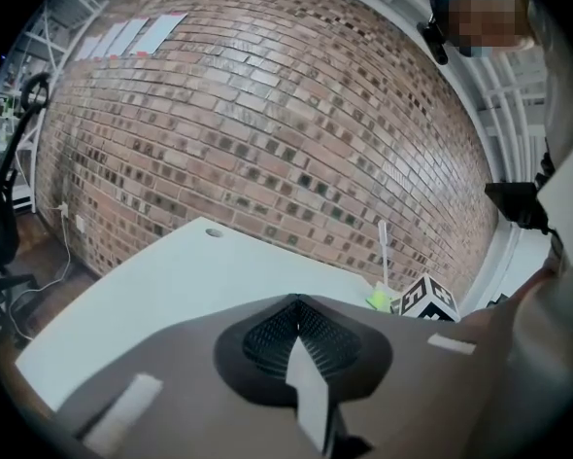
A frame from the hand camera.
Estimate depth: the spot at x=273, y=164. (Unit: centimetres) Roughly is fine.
About 51 cm.
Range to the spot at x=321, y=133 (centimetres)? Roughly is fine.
About 49 cm.
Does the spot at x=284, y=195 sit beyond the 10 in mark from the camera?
Yes.
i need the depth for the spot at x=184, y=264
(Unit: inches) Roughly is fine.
About 11 in.
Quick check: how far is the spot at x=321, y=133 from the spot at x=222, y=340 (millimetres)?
About 624 mm.
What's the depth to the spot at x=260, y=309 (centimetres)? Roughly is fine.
About 8 cm.
